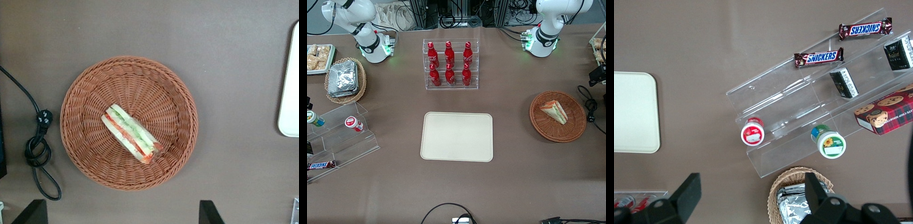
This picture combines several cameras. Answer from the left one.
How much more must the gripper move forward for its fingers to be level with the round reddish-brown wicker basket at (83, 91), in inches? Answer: The round reddish-brown wicker basket at (83, 91) is 16.1 inches ahead.
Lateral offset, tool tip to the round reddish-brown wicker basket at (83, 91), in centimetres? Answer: Roughly 11.8 centimetres to the left for the round reddish-brown wicker basket at (83, 91).
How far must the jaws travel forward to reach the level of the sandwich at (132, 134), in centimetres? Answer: Around 34.8 centimetres to go.
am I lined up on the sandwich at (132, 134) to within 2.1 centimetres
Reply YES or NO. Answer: NO.
